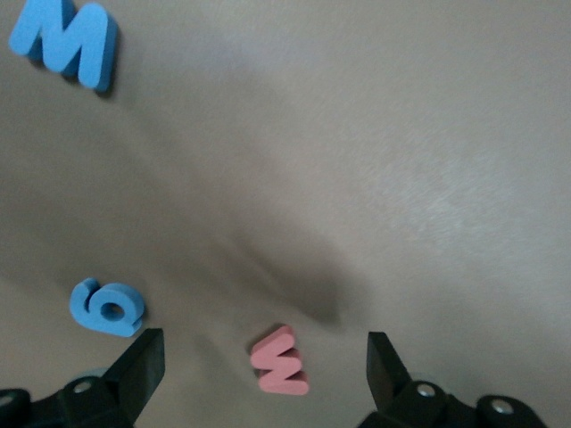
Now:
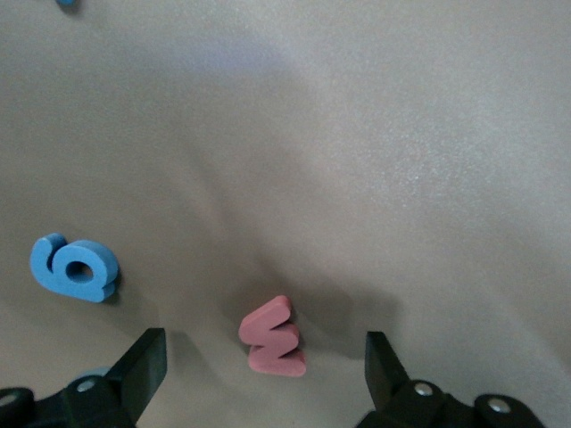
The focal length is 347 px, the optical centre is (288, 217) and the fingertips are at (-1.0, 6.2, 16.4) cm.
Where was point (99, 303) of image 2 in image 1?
[129, 338]
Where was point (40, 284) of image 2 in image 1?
[78, 323]
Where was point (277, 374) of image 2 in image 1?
[283, 393]
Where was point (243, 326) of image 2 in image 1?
[253, 354]
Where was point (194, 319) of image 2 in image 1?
[210, 348]
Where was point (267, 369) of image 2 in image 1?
[275, 389]
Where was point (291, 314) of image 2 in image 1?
[294, 342]
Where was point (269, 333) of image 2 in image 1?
[276, 358]
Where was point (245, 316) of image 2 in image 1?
[255, 345]
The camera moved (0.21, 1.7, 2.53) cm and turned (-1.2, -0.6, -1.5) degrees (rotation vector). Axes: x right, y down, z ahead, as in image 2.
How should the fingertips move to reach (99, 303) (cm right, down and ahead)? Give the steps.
In image 1: (129, 338)
Lens distortion: small
Corrected for the turn = (129, 338) rotated by (1.2, 0.6, 1.5) degrees = (131, 325)
Parallax in x = 131 − 99 = 32 px
Pixels from centre = 131 − 288 = -157 px
Depth = (focal length × move right − pixels from centre × move ahead) / parallax = (347 × 0.21 − (-157) × 2.53) / 32 = (72.87 − (-397.21)) / 32 = 470.08 / 32 = 14.7 cm
Right of the camera = (x − centre x) × depth / focal length = (99 − 288) × 14.7 / 347 = -8.0 cm
Down from the camera = (y − centre y) × depth / focal length = (303 − 217) × 14.7 / 347 = 3.6 cm
Offset = (right, down, depth) − fingertips = (-8.0, 3.6, 14.7) − (-1.0, 6.2, 16.4) = (-7.0, -2.6, -1.7) cm
Would the fingertips close on that exact spot? no
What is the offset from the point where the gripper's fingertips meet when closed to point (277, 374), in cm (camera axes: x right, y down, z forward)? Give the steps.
In image 1: (283, 393)
Lens distortion: small, but the shift is too small to rely on once the turn is undone
Depth by eye ≈ 15.1 cm
Right of the camera = (x − centre x) × depth / focal length = (277 − 288) × 15.1 / 347 = -0.5 cm
Down from the camera = (y − centre y) × depth / focal length = (374 − 217) × 15.1 / 347 = 6.8 cm
Offset = (right, down, depth) − fingertips = (-0.5, 6.8, 15.1) − (-1.0, 6.2, 16.4) = (0.5, 0.6, -1.3) cm
Would the fingertips close on that exact spot? yes
